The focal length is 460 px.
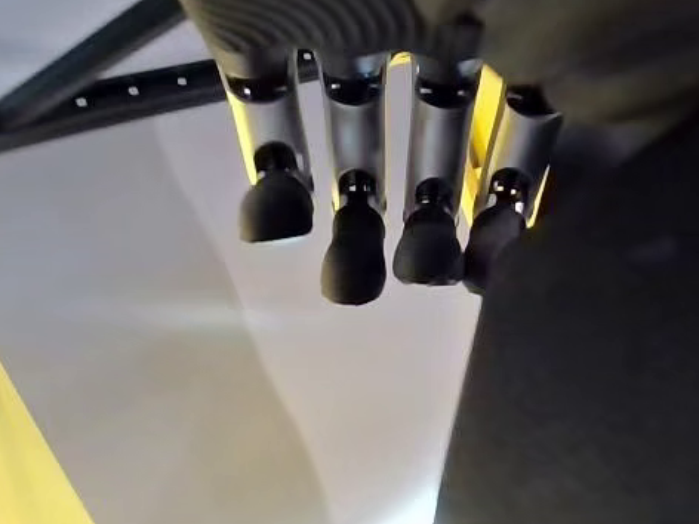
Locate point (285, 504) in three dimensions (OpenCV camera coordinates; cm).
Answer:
(-12.2, 45.9, 84.4)

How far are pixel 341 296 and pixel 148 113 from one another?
2.084ft

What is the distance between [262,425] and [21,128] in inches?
21.46

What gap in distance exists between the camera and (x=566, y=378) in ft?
0.170

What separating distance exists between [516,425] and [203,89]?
0.748 metres

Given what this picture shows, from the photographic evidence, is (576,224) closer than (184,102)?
Yes

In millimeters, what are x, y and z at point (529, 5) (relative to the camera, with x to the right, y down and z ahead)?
(18, -25, 47)

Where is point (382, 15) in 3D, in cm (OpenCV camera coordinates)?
(0.4, -2.6, 5.3)

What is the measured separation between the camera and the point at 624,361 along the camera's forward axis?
0.049 metres

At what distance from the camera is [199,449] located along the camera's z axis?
759 mm

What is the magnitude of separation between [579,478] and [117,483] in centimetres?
82.4

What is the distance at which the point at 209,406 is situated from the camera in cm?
76.2

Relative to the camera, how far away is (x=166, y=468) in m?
0.737

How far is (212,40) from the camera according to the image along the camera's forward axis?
6.5 cm

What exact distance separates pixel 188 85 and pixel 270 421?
550 millimetres

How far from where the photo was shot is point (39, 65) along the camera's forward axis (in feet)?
1.837

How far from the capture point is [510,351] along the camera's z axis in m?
0.059

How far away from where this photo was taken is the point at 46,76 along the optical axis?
1.750 feet

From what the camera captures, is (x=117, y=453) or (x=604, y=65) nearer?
(x=604, y=65)

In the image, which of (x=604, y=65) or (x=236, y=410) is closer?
(x=604, y=65)

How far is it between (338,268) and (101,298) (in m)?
0.653
